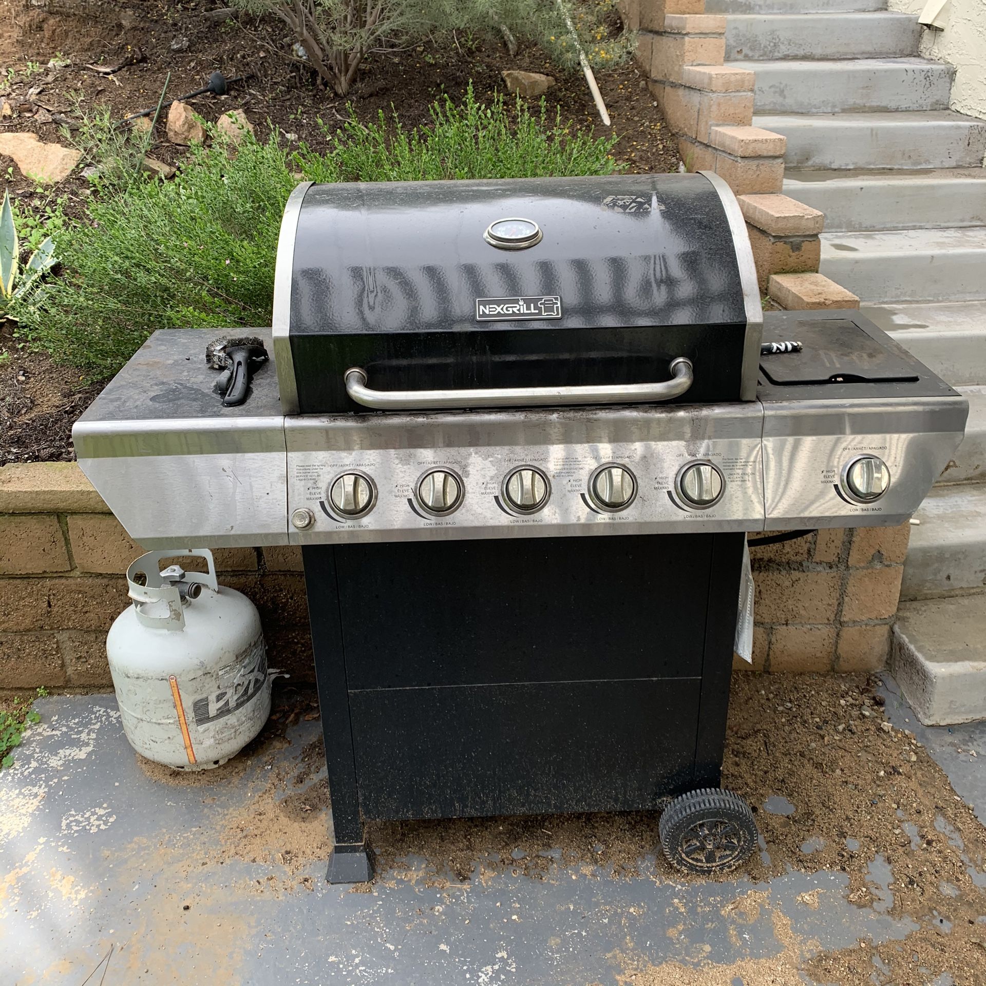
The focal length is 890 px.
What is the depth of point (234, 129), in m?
4.746
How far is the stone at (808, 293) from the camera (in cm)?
310.7
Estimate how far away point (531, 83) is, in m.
5.062
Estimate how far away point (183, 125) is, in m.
4.820
